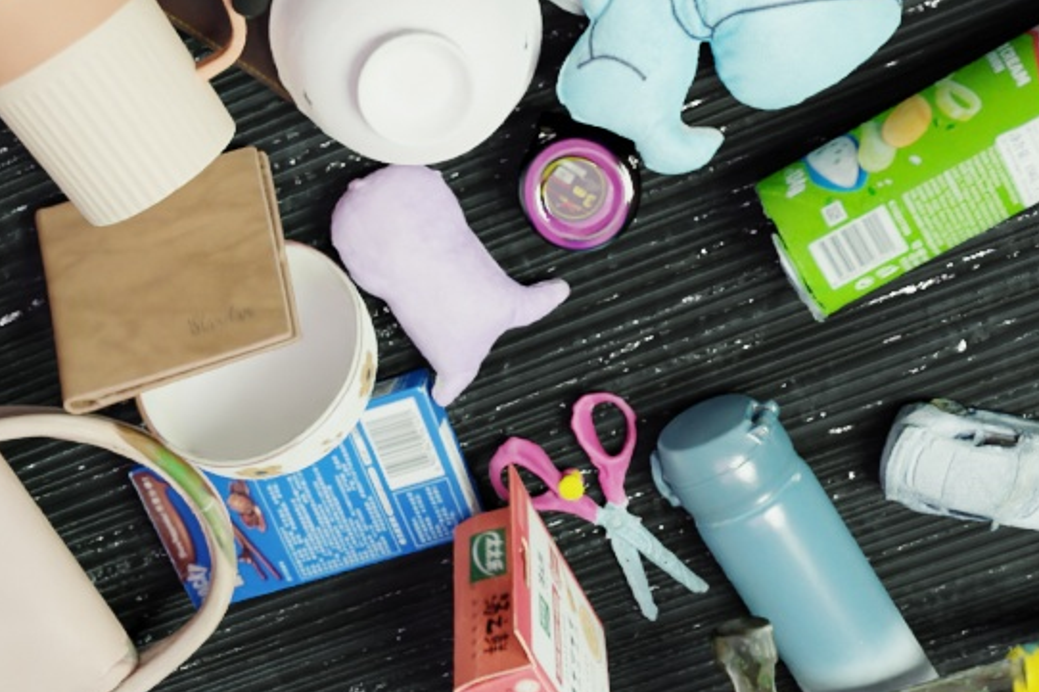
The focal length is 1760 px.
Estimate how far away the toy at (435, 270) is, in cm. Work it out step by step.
Edge pixels: (353, 180), (498, 339)
True span ~ 9.9 cm
Apparent span = sqrt((498 - 353)**2 + (339 - 180)**2) = 215 px
Distance from the camera = focal length * true span / apparent span = 1760 * 9.9 / 215 = 81.0 cm
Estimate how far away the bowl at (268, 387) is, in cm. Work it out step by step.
Edge pixels: (358, 289), (189, 462)
True span ~ 11.3 cm
Apparent span = sqrt((358 - 189)**2 + (462 - 289)**2) = 242 px
Distance from the camera = focal length * true span / apparent span = 1760 * 11.3 / 242 = 82.2 cm
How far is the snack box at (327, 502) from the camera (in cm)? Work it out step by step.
Edge pixels: (166, 549), (459, 446)
True span ~ 15.5 cm
Apparent span = sqrt((459 - 166)**2 + (549 - 446)**2) = 311 px
Distance from the camera = focal length * true span / apparent span = 1760 * 15.5 / 311 = 87.7 cm
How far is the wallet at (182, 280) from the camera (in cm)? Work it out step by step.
Edge pixels: (50, 314), (284, 244)
True span ~ 11.1 cm
Apparent span = sqrt((284 - 50)**2 + (314 - 244)**2) = 244 px
Distance from the camera = focal length * true span / apparent span = 1760 * 11.1 / 244 = 80.1 cm
